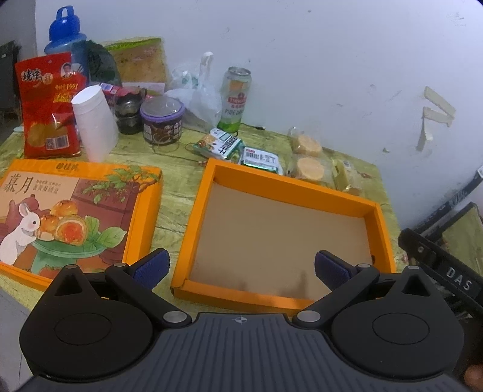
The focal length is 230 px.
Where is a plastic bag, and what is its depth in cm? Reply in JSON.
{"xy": [196, 93], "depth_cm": 44.9}
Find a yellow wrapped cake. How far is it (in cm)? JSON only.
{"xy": [346, 175], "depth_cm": 50.9}
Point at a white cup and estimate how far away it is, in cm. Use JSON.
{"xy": [94, 121], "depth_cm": 35.2}
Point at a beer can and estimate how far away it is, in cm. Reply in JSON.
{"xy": [237, 99], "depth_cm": 49.8}
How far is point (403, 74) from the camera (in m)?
0.421
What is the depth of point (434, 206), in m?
0.763
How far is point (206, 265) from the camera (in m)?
0.347
